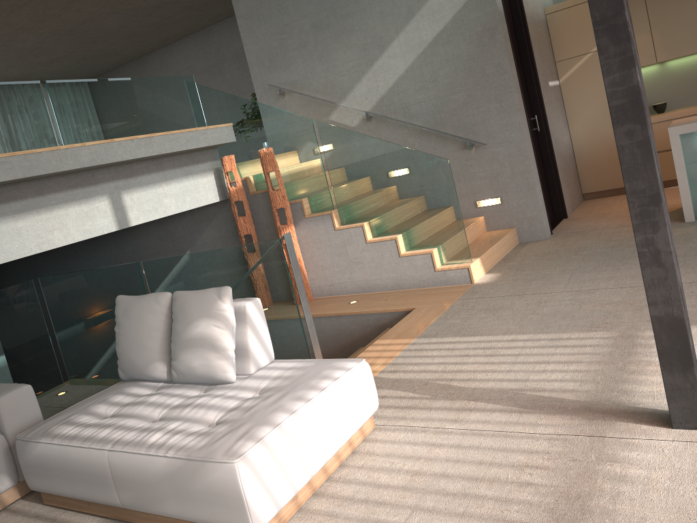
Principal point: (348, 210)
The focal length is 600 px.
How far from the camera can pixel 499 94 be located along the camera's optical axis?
6248 mm

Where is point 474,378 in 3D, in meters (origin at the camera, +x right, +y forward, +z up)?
(0.70, 3.37, -0.94)

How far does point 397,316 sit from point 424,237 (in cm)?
83

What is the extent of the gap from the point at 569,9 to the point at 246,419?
6.91m

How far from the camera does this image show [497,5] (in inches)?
239

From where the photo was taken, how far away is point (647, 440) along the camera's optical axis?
2.41 m

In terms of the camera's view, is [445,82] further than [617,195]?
No

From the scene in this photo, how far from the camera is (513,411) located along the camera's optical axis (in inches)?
114

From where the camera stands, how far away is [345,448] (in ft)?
9.24

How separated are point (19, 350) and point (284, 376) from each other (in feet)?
10.3

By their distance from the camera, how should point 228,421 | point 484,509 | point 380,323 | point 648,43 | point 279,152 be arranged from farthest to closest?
point 648,43 → point 279,152 → point 380,323 → point 228,421 → point 484,509

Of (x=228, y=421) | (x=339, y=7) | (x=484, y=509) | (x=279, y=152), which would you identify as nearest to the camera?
(x=484, y=509)

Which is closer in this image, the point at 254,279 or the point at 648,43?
the point at 254,279

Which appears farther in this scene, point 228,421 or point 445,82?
point 445,82

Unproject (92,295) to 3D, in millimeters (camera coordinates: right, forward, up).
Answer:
(-2041, 4803, -672)

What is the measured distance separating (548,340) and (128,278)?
3.01 metres

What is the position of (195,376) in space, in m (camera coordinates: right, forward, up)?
(-0.81, 3.17, -0.87)

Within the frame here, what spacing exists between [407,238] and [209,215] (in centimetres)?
243

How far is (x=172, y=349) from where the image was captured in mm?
3283

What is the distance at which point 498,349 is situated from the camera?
146 inches

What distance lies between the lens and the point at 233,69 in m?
11.4

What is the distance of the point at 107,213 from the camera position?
17.3ft

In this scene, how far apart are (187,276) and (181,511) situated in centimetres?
196
